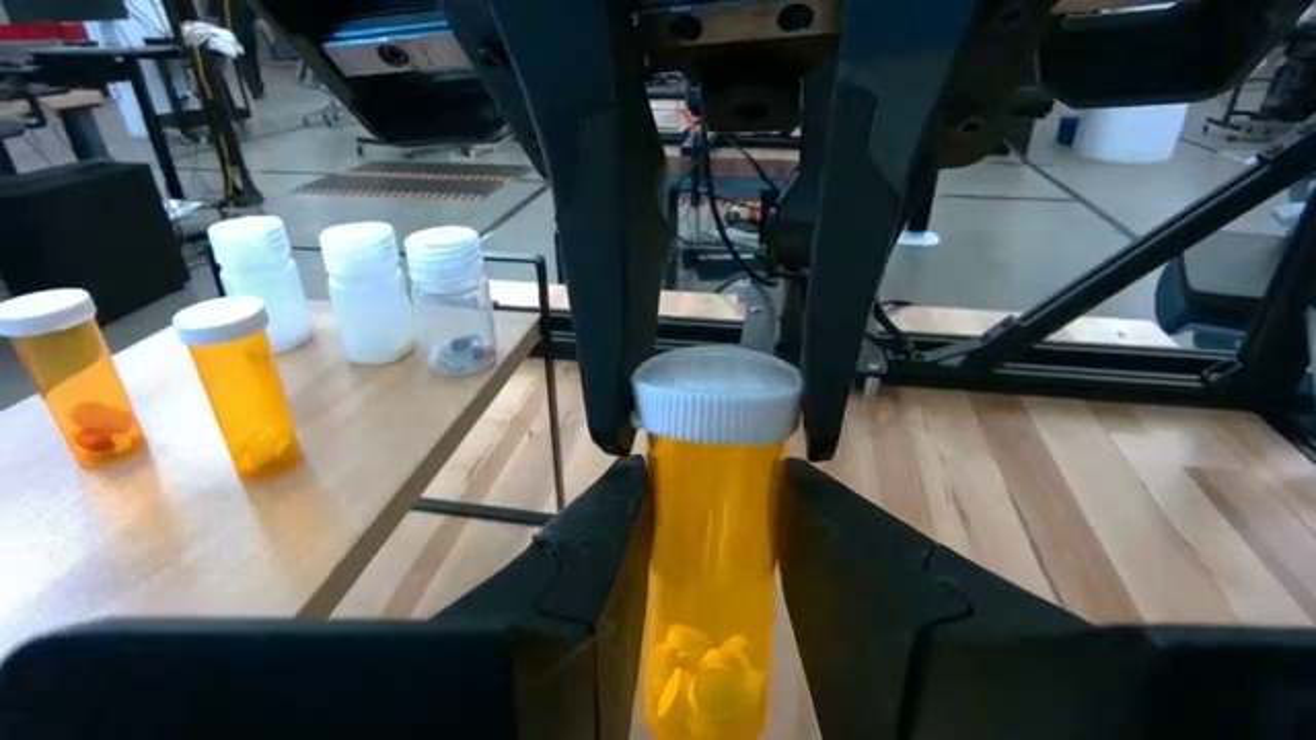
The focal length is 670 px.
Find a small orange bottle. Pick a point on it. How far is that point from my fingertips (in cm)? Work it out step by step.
Where the fingertips would meet: at (724, 492), depth ≈ 11.0 cm
Small orange bottle: at (48, 319), depth ≈ 22.1 cm
Forward = object depth − fingertip depth = 22.1 − 11.0 = 11.1 cm
Right of the fingertips ≈ -21.6 cm
Down from the fingertips ≈ -3.8 cm
Total distance = √(forward² + right² + down²) = √(11.1² + (-21.6)² + (-3.8)²) = 24.6 cm
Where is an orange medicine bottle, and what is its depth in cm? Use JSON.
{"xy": [714, 391], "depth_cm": 9.7}
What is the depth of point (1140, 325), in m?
0.68
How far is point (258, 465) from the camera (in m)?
0.24
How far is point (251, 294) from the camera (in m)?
0.31
